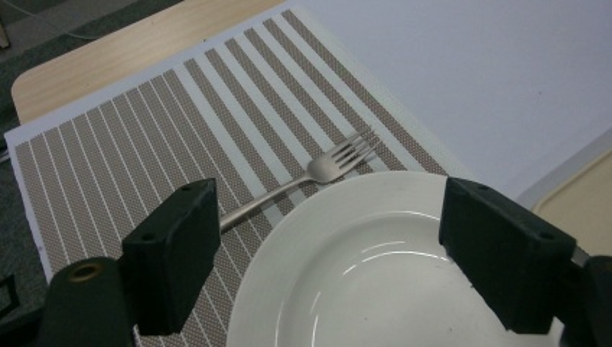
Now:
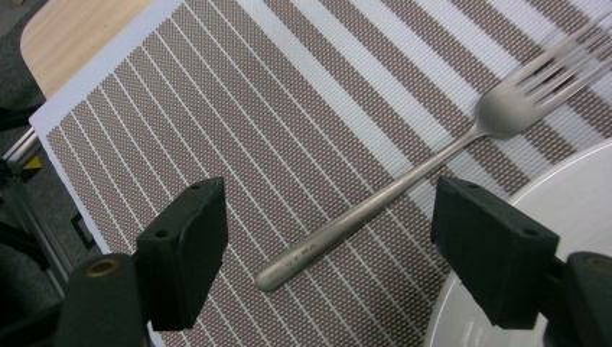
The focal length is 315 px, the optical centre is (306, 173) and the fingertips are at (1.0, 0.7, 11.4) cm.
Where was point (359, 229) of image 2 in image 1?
[228, 231]
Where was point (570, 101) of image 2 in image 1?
[357, 169]
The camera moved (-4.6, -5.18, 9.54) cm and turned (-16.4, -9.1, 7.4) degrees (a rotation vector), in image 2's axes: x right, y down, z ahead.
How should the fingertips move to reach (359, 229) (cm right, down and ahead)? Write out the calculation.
Same point in image 1: (228, 231)
Lens distortion: small
Without the rotation = (228, 231) rotated by (16.4, 9.1, -7.4) degrees = (282, 146)
Parallax in y = 146 - 229 = -83 px
Pixels from centre = 146 - 173 = -27 px
Depth = (focal length * move down - pixels from centre * move ahead) / parallax = (315 * (-5.18) - (-27) * 9.54) / (-83) = (-1631.7 - (-257.58)) / (-83) = -1374.12 / (-83) = 16.6 cm
Right of the camera = (x - centre x) * depth / focal length = (359 - 306) * 16.6 / 315 = 2.8 cm
Down from the camera = (y - centre y) * depth / focal length = (229 - 173) * 16.6 / 315 = 3.0 cm
From the fingertips = (right, down, depth) - fingertips = (2.8, 3.0, 16.6) - (1.0, 0.7, 11.4) = (1.8, 2.3, 5.2) cm
Between the fingers? no
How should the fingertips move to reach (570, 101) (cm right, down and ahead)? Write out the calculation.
Same point in image 1: (357, 169)
Lens distortion: small
Without the rotation = (357, 169) rotated by (16.4, 9.1, -7.4) degrees = (407, 63)
Parallax in x = 407 - 570 = -163 px
Pixels from centre = 407 - 306 = 101 px
Depth = (focal length * move right - pixels from centre * move ahead) / parallax = (315 * (-4.6) - 101 * 9.54) / (-163) = (-1449 - 963.54) / (-163) = -2412.54 / (-163) = 14.8 cm
Right of the camera ~ 12.6 cm
Down from the camera ~ -3.4 cm
From the fingertips = (right, down, depth) - fingertips = (12.6, -3.4, 14.8) - (1.0, 0.7, 11.4) = (11.6, -4.1, 3.4) cm
Between the fingers? no
